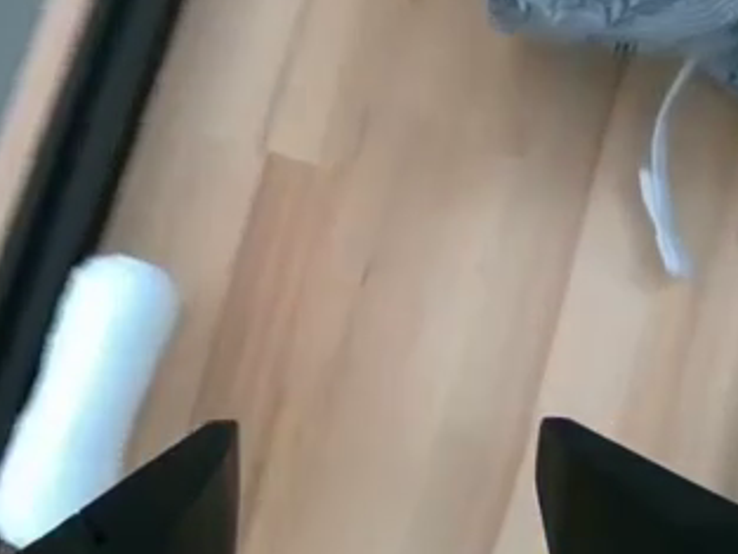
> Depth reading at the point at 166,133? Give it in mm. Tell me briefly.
The distance between the lens and the point at 166,133 is 223 millimeters.
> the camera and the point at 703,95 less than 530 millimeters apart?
yes
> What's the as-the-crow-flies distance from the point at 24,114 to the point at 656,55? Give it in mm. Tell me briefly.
The straight-line distance between the point at 24,114 and the point at 656,55 is 182 millimeters.
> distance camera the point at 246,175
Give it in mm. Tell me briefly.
The point at 246,175 sits 222 millimeters from the camera.
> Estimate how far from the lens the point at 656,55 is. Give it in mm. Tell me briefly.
Relative to the camera, the point at 656,55 sits at a depth of 230 millimeters.
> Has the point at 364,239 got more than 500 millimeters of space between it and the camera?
no
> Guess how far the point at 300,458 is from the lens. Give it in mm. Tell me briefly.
The estimated depth of the point at 300,458 from the camera is 209 millimeters.
